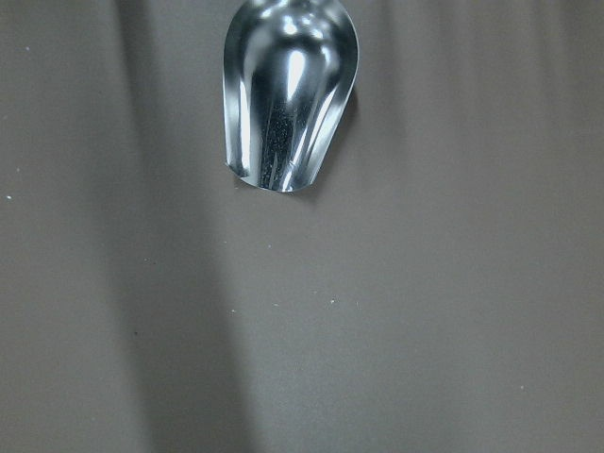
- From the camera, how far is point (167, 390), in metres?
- 0.363 m
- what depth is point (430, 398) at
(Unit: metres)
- 0.369 m
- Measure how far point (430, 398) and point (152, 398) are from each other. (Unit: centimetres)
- 23.4 cm
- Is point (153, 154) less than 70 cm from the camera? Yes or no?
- yes
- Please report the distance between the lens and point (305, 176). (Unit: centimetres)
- 33.9 cm
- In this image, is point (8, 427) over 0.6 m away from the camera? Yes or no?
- no
